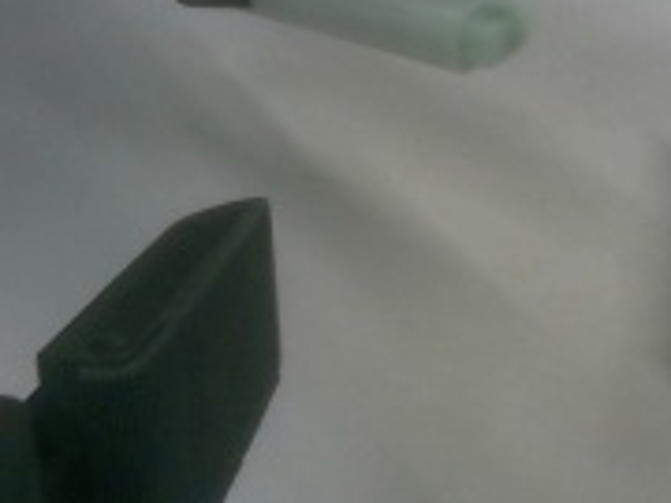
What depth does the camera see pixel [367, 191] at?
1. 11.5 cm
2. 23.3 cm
2
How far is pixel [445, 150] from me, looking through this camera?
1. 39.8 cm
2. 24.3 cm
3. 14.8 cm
2
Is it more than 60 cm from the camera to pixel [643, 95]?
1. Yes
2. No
2
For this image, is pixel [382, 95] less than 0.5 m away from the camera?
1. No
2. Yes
2
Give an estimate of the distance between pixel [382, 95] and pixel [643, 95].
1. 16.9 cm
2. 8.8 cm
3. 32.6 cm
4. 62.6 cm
2
